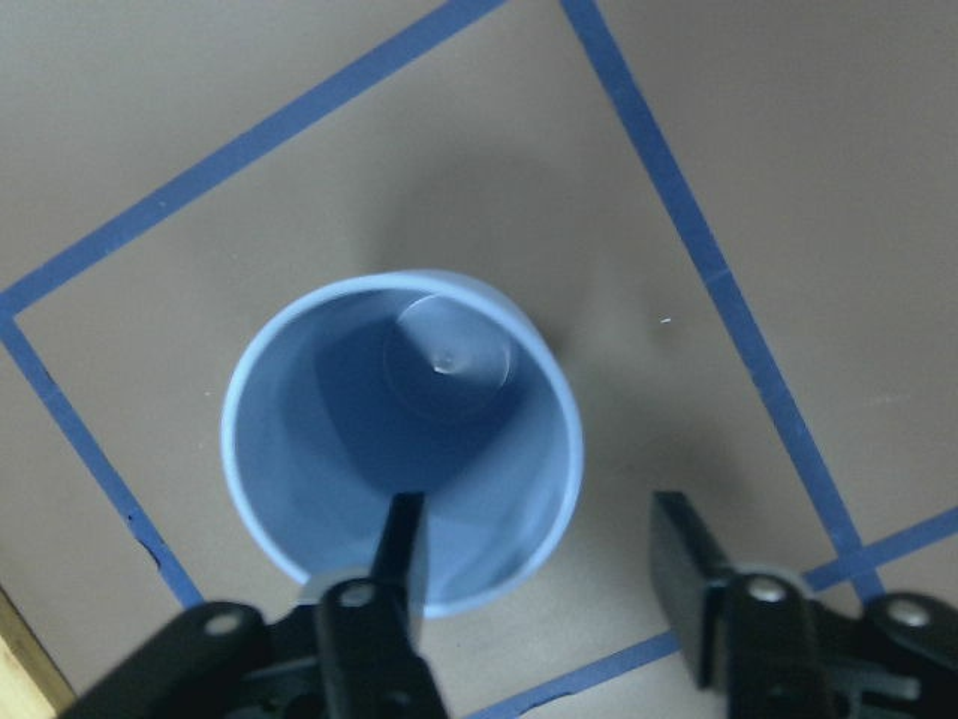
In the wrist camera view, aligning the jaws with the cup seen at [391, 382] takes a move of 4.8 centimetres left and 1.3 centimetres up.
